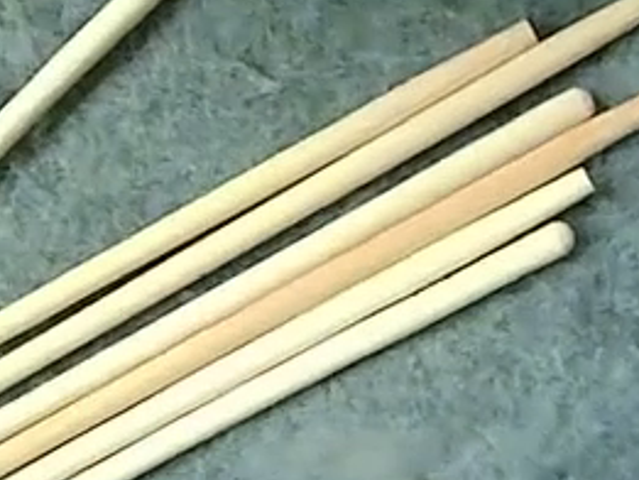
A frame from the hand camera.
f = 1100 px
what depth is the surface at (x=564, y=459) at 18.8 centimetres.
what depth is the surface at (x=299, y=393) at 19.6 centimetres.
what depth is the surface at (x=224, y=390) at 19.6 centimetres.
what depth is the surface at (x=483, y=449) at 19.1 centimetres.
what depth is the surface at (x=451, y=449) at 19.2 centimetres.
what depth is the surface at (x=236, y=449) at 20.0 centimetres.
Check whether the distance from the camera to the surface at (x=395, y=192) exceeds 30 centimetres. No.
